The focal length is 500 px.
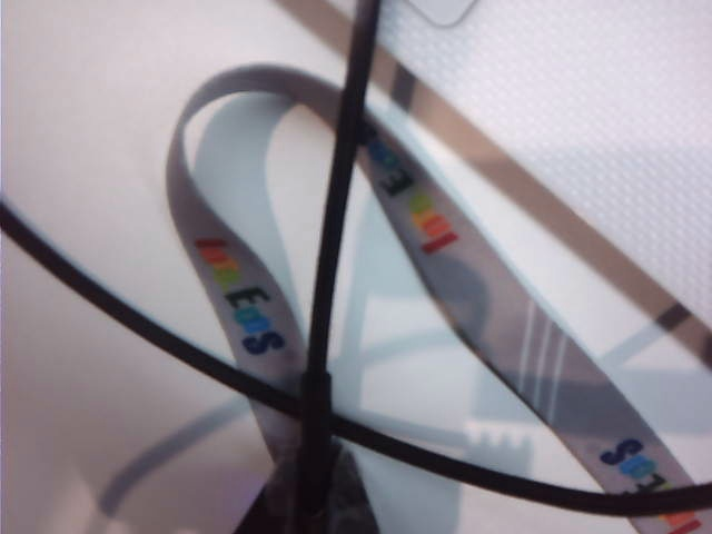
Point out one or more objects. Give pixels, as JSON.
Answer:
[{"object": "cable", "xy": [334, 223]}]

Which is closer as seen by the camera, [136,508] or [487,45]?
[487,45]

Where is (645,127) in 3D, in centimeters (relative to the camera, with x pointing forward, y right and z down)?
(8.4, 4.6, -2.3)

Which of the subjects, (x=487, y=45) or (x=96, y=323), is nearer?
(x=487, y=45)

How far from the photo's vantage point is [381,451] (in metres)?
0.103

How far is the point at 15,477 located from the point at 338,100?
0.107 meters

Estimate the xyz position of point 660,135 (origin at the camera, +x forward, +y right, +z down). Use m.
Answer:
(0.084, 0.049, -0.021)

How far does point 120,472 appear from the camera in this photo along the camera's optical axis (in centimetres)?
10.9

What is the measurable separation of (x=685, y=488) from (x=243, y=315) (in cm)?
9.6

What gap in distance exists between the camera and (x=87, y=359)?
0.342 ft

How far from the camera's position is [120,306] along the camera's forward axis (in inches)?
3.99

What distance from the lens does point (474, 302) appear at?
96mm

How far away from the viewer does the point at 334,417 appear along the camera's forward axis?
10.3 centimetres

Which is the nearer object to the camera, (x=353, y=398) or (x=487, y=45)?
(x=487, y=45)

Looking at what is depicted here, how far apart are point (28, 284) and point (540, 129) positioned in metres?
0.101

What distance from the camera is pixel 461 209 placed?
3.62 inches

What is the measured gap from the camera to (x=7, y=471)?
11.0 centimetres

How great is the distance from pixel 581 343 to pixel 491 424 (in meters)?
0.024
